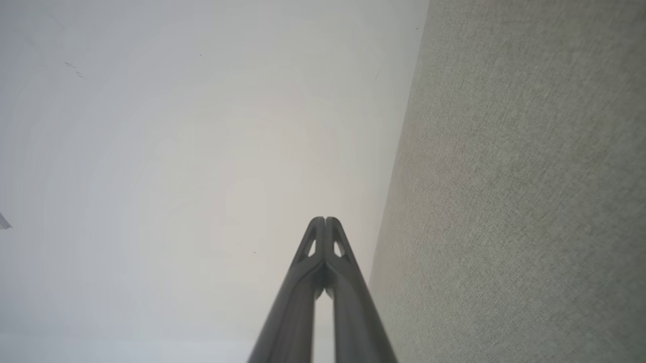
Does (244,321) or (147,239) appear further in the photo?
(244,321)

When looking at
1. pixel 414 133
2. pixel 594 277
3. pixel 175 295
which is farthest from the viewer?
pixel 175 295

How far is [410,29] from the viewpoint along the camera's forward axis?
0.467 m

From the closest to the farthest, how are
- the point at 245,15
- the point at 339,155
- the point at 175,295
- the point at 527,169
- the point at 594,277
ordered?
the point at 594,277 → the point at 527,169 → the point at 245,15 → the point at 339,155 → the point at 175,295

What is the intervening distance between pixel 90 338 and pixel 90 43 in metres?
0.912

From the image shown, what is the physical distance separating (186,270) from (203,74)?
52.5 centimetres

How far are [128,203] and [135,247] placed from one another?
0.139 meters

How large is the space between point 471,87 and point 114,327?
44.05 inches

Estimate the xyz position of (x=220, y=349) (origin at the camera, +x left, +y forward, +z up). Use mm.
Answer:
(345, 844, -573)

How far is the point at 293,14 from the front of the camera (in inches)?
17.78

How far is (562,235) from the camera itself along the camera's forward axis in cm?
12.4

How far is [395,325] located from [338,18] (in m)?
0.528

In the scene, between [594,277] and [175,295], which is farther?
[175,295]

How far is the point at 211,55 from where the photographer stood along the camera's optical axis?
1.501 ft

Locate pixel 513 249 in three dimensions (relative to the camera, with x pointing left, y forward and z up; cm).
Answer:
(-12.0, 15.4, -4.2)

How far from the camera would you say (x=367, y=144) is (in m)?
0.580

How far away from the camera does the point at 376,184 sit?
2.077ft

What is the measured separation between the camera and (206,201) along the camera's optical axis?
0.599 meters

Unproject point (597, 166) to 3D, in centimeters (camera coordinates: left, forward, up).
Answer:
(-12.4, 10.7, 0.7)

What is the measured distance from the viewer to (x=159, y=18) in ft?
1.355

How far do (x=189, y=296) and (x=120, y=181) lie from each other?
15.70 inches

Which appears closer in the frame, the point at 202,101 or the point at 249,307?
the point at 202,101

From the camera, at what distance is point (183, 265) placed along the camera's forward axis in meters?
0.684
